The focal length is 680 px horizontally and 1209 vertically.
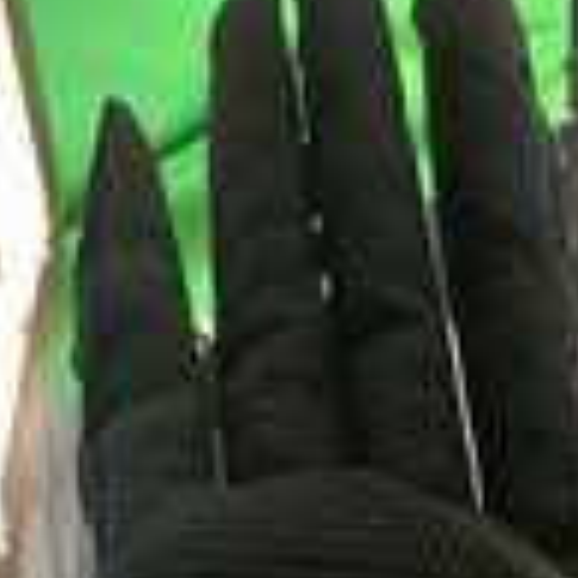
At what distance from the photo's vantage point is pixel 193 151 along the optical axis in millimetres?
1521

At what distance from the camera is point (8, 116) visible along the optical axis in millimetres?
429

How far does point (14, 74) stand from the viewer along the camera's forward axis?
451mm

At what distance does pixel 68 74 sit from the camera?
4.911 feet
